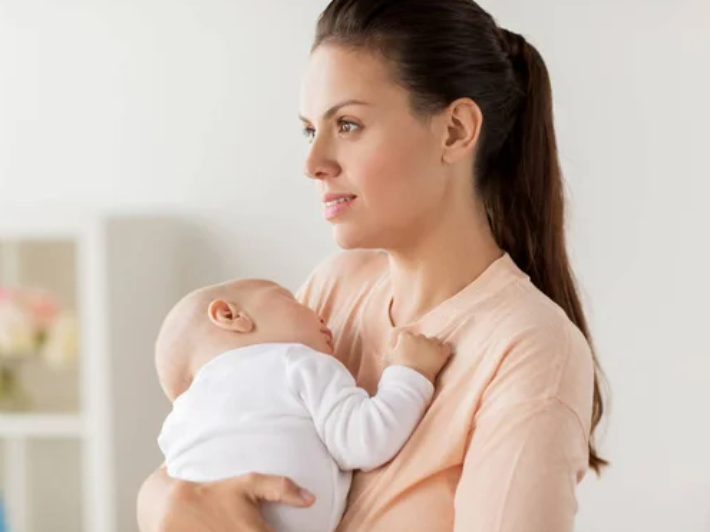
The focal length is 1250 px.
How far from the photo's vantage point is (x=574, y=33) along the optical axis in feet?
9.47

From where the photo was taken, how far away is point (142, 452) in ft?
10.3

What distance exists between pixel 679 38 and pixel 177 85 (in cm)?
130

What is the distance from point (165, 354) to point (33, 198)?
6.56 ft

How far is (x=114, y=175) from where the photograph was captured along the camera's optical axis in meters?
3.42

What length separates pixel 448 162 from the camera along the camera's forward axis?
1.51 metres

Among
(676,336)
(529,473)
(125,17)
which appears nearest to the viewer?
(529,473)

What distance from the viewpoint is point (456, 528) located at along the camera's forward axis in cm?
134

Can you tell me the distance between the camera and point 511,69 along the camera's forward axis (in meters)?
1.56

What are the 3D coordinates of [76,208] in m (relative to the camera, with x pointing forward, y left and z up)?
(3.47, 0.77, 0.16)

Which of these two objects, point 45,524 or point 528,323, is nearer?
point 528,323

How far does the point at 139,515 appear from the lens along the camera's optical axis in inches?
61.9

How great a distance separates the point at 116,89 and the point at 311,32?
0.61 metres

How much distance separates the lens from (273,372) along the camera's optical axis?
1529 millimetres

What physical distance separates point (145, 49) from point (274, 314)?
1.92m

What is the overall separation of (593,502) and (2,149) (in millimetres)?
1903

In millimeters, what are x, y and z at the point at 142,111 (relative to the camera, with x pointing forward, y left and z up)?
(3374, 573, 418)

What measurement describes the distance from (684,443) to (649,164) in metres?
0.64

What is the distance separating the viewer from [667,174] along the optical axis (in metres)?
2.84

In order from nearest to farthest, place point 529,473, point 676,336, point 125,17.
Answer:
point 529,473
point 676,336
point 125,17

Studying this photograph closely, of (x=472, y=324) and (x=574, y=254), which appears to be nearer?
(x=472, y=324)

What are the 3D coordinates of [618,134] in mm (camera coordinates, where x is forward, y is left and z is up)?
(2874, -603, 301)
